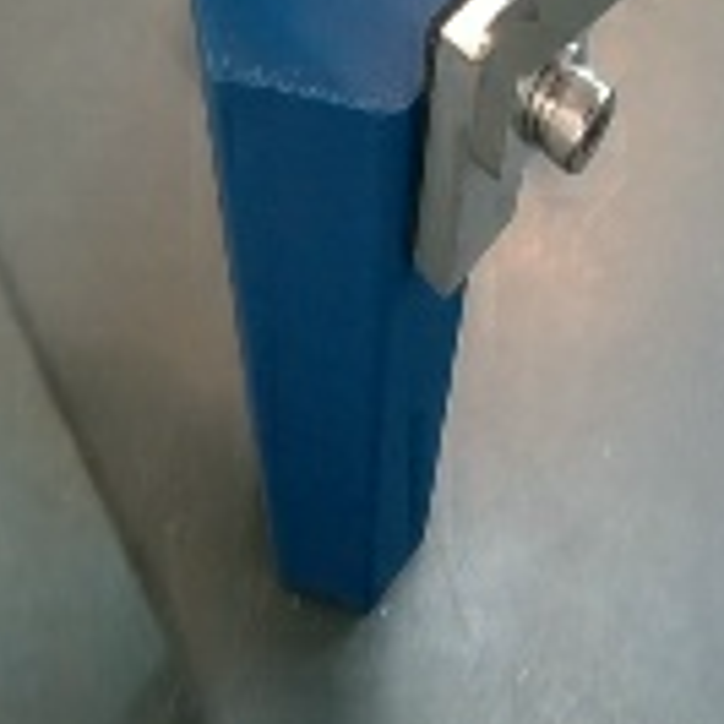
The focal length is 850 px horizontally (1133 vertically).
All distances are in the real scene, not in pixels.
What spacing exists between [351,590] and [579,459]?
0.079 meters

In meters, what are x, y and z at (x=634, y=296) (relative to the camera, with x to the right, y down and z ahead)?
(0.089, -0.017, 0.284)

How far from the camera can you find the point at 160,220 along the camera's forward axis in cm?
29.5

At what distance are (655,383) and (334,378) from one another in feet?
0.483

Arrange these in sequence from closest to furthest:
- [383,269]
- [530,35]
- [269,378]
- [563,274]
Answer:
[530,35], [383,269], [269,378], [563,274]

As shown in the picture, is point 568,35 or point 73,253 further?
point 73,253

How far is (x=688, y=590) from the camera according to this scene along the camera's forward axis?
246 millimetres

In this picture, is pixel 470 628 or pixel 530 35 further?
pixel 470 628

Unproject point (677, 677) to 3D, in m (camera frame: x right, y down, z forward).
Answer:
(0.084, 0.063, 0.236)

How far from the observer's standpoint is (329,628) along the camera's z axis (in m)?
0.240

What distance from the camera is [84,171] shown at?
0.303m

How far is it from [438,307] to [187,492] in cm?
12.1

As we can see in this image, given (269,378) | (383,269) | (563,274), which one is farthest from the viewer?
(563,274)

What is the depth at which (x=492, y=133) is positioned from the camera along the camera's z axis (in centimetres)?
11.2

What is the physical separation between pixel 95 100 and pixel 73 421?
105mm

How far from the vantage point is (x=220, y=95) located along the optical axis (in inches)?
4.63

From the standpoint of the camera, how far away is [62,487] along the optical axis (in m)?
0.233

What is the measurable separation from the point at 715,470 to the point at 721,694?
0.050 m

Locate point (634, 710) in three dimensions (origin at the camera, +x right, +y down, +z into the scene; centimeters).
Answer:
(7.1, 6.8, 23.3)

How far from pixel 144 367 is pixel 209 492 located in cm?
4.1

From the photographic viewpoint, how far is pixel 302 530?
21.0 centimetres

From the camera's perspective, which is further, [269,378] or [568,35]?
[269,378]

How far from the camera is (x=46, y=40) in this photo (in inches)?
12.98
